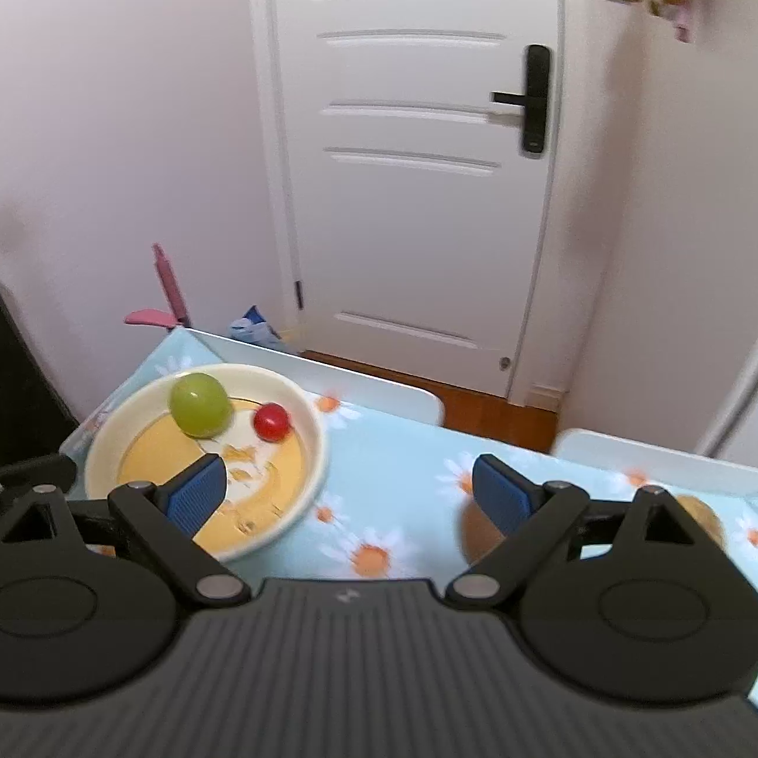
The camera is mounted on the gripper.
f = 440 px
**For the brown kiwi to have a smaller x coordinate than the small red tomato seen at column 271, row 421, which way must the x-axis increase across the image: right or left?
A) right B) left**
B

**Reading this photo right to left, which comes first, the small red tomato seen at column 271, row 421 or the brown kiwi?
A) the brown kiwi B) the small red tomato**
A

